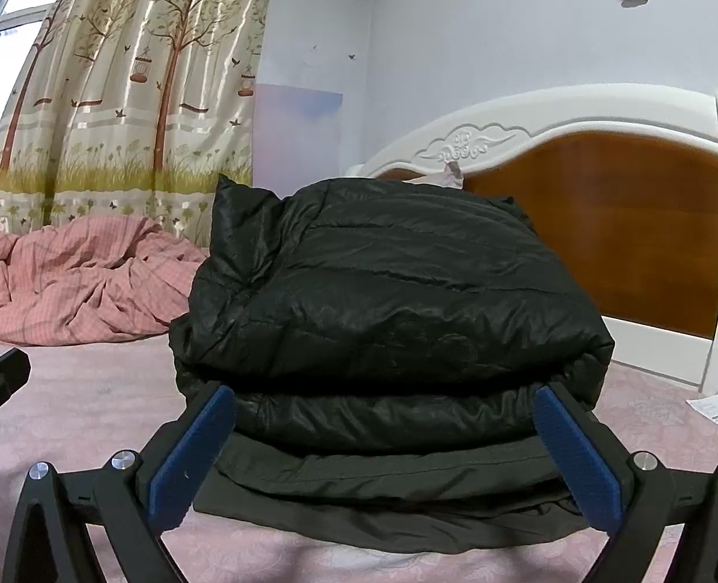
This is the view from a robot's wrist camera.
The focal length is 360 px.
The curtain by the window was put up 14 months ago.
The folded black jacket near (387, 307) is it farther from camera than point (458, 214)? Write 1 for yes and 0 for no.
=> 0
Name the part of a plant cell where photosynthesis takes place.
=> Photosynthesis takes place in the chloroplasts.
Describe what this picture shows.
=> A folded black puffy garment sits on a bed with pink bedding between two gripper jaws with blue pads, with a white and brown headboard and a tree-patterned curtain behind it.
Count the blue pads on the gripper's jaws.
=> There are two blue pads.
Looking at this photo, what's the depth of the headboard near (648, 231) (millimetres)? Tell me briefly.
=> The distance from the camera to the headboard near (648, 231) is 415 millimetres.
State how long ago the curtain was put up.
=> The curtain was put up 14 months ago.
